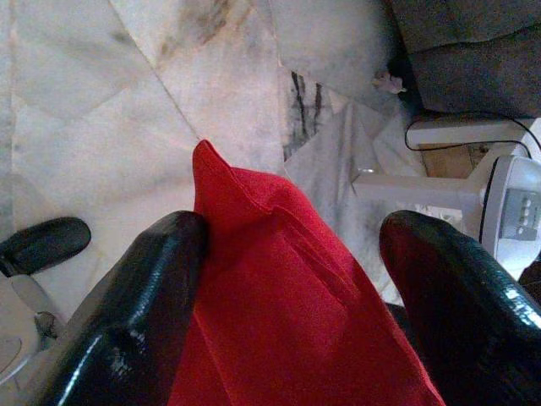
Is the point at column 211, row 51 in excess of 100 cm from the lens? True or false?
False
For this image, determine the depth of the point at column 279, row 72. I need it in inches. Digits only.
30.6
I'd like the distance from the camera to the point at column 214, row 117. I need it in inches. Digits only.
27.6
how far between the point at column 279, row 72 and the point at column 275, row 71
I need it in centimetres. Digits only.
1.2
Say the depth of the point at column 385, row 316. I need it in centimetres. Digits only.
8.4
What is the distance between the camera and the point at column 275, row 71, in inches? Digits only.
30.4
